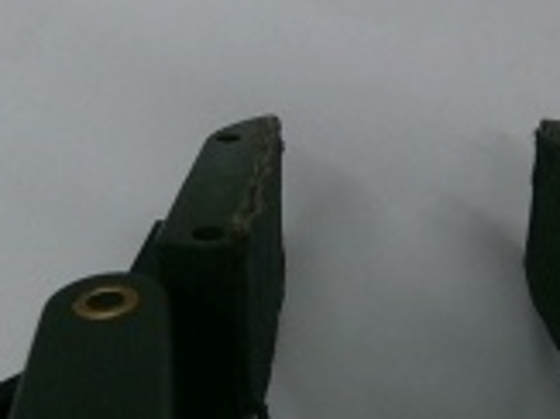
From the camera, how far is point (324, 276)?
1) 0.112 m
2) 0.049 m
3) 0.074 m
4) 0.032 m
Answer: 1
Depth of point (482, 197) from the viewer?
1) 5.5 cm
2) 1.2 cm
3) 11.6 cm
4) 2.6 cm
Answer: 3
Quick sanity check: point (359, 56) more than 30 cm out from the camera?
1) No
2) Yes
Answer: 1
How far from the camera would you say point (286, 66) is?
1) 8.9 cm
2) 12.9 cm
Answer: 2
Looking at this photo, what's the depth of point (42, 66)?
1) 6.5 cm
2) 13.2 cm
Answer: 2
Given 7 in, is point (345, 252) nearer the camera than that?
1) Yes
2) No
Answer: 1
